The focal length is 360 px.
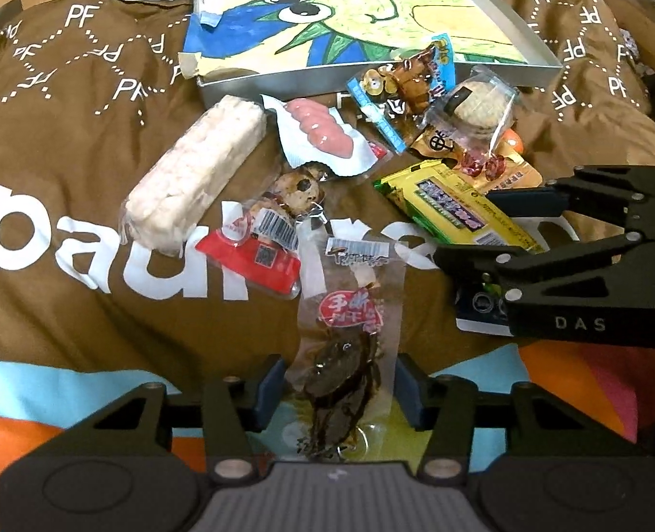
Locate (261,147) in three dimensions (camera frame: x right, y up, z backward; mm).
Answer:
(-47, 84, -242)

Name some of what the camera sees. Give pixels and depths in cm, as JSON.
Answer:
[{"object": "blue packet", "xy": [403, 84], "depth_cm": 24.0}, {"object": "red cookie pack", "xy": [264, 233], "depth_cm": 18.6}, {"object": "yellow snack packet", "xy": [460, 212], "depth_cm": 19.7}, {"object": "metal tray", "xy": [287, 79], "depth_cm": 23.8}, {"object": "brown cloth", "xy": [71, 147], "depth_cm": 19.5}, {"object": "rice bar", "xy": [196, 170], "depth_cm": 18.6}]

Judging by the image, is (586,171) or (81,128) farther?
(81,128)

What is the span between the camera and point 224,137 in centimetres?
20.6

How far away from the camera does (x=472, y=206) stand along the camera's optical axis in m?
0.199

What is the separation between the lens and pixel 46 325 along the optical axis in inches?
5.25

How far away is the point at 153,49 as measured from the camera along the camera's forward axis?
0.948 feet

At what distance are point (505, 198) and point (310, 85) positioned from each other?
16.5 cm

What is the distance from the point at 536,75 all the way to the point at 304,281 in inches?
12.34

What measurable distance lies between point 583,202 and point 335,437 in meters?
0.175

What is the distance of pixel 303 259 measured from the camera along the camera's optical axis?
192 mm

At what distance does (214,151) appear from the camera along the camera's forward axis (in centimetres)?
19.8

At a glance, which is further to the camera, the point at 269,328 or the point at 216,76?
the point at 216,76

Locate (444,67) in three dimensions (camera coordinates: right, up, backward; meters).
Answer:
(0.091, 0.158, -0.240)

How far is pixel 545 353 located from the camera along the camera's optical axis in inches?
6.30

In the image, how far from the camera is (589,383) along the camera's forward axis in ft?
0.490

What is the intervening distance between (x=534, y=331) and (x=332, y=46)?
0.965ft

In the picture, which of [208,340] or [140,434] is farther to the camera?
[208,340]
